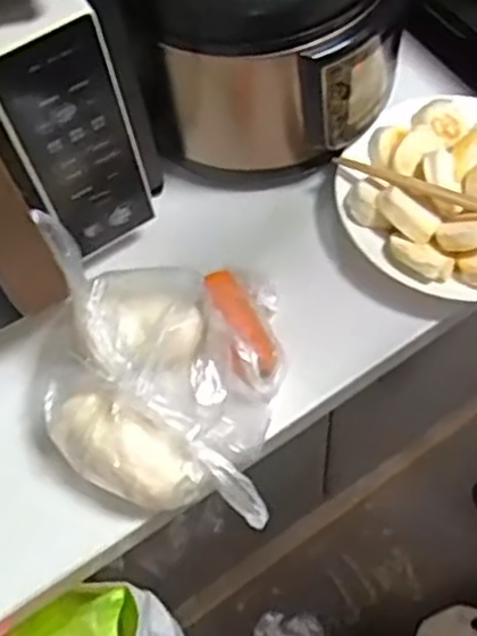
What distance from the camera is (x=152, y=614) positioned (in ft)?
2.72

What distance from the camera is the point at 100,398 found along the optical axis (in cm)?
62.5

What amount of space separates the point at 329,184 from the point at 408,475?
2.533ft

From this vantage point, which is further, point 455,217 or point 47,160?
point 455,217

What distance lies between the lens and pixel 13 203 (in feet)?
1.67

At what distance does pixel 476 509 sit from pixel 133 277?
2.950 ft

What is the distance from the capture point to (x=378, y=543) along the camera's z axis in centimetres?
135.6

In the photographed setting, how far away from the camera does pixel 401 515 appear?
1.37 meters

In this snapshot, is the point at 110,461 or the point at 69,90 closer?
the point at 69,90

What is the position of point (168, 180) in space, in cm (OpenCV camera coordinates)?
(-7.0, -13.8, 77.8)

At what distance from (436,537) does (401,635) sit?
156mm

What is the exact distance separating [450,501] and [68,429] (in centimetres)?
91.2

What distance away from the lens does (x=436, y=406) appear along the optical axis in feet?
4.67

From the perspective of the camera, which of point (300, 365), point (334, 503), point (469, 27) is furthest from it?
point (334, 503)

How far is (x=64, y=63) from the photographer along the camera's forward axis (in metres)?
0.52

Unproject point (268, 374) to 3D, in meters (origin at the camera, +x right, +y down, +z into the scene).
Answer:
(0.025, 0.045, 0.677)

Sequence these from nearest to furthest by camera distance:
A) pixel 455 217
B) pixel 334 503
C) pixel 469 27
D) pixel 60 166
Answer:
1. pixel 60 166
2. pixel 455 217
3. pixel 469 27
4. pixel 334 503

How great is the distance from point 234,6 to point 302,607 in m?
1.02

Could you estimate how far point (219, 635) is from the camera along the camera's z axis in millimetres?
1328

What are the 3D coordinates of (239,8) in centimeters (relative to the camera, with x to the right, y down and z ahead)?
(0.0, -24.2, 58.9)

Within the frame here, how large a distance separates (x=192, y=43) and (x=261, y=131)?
184mm

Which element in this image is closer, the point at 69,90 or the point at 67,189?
the point at 69,90

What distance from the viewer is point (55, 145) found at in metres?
0.57
